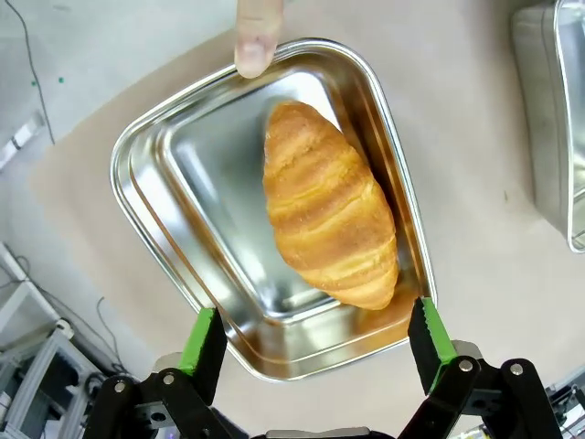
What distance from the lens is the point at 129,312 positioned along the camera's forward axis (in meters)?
0.245

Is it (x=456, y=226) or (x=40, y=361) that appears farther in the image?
(x=40, y=361)

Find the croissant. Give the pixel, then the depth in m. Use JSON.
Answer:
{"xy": [326, 217], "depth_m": 0.165}

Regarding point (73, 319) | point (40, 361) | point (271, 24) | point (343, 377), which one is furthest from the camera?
point (73, 319)

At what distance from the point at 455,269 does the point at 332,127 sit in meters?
0.163

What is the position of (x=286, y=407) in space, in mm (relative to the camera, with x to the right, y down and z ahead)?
(-6, 195, 317)

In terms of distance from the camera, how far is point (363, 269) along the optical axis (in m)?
0.178

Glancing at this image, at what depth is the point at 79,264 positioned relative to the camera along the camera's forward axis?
22.1 centimetres

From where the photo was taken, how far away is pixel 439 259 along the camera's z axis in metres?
0.237

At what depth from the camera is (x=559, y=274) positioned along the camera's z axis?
26.2 centimetres

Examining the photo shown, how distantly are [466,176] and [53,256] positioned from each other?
1.595 meters

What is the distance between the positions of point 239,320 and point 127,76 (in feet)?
0.572

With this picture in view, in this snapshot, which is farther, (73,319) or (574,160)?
(73,319)

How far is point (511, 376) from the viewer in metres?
0.077

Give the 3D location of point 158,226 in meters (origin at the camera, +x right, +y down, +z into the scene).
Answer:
(-0.068, 0.001, 0.159)

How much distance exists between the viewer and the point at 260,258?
0.734 feet

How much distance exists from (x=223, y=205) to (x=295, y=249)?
2.28 inches

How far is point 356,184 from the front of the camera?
0.521 ft
